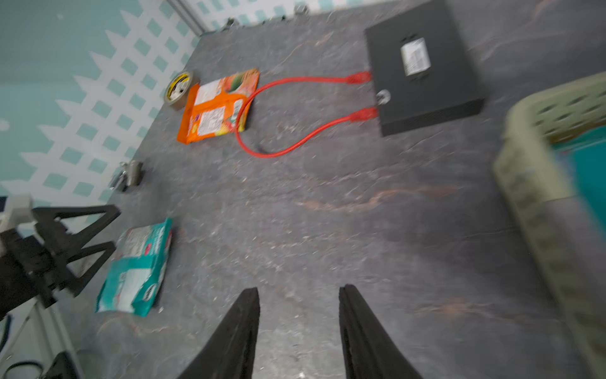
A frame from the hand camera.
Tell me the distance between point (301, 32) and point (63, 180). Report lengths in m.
0.609
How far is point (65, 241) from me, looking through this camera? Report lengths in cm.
25.2
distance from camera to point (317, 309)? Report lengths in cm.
23.0
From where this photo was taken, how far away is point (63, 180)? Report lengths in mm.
483
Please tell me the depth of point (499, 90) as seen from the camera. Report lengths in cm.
22.8
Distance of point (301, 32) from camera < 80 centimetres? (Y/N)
Y
